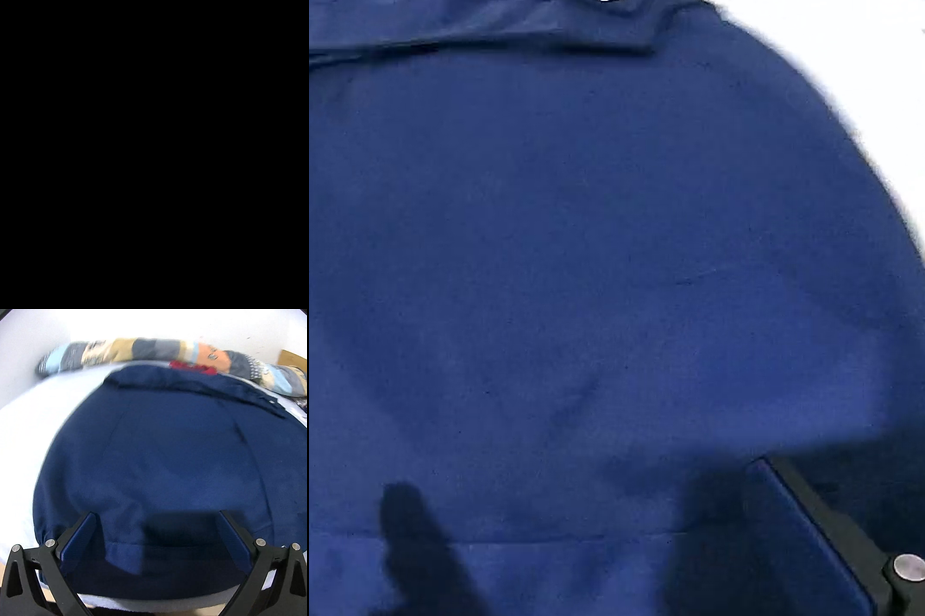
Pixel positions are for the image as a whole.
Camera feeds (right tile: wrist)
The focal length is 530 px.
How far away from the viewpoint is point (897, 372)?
13.4 cm

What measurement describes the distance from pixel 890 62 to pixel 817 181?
218mm

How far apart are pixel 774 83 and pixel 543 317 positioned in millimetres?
147

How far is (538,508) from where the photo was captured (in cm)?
11.5

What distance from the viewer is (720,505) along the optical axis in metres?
0.12

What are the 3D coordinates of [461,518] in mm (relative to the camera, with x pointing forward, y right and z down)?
(112, -34, 49)

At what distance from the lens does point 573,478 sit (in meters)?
0.12

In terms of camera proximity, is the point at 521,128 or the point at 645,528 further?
the point at 521,128

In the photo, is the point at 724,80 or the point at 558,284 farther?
the point at 724,80

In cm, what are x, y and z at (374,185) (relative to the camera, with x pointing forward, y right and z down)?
(16.6, -8.2, -4.2)

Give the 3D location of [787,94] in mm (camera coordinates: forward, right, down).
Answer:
(203, 74, -87)

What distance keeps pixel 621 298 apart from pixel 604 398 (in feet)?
0.10

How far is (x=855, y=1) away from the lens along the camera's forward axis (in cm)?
39.4

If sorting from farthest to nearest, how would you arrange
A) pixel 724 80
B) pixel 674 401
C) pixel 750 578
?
1. pixel 724 80
2. pixel 674 401
3. pixel 750 578

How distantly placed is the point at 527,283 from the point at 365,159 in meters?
0.09

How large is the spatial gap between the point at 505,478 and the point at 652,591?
0.04 m

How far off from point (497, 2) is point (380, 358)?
0.709ft

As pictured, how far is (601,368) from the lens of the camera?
137mm

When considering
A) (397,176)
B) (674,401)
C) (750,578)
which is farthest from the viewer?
(397,176)

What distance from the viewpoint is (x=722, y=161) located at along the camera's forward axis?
0.591 ft

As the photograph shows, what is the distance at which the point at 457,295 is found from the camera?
144mm

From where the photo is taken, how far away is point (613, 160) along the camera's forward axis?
0.18m
